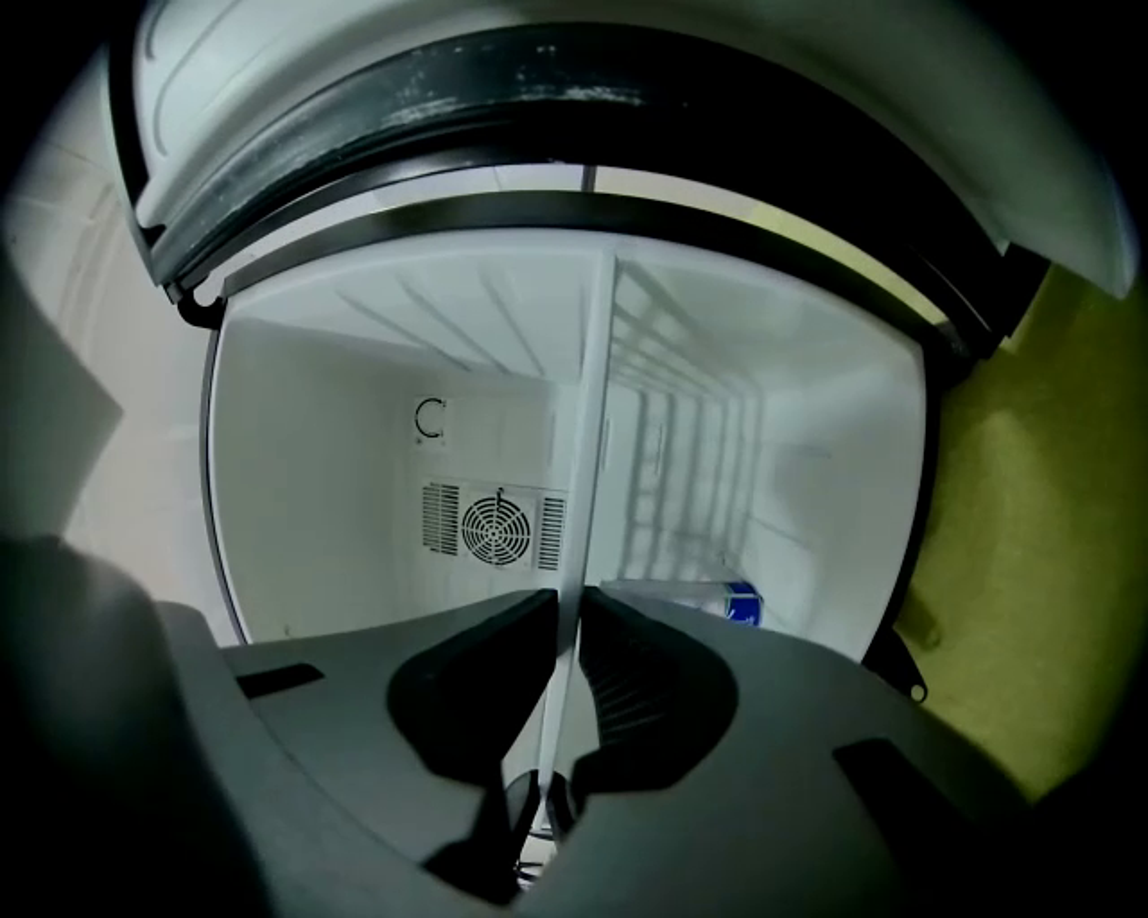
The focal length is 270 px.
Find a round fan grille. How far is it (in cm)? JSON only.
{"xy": [495, 528], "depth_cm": 29.4}
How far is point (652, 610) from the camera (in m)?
0.078
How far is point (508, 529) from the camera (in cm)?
29.3
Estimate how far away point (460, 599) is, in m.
0.312
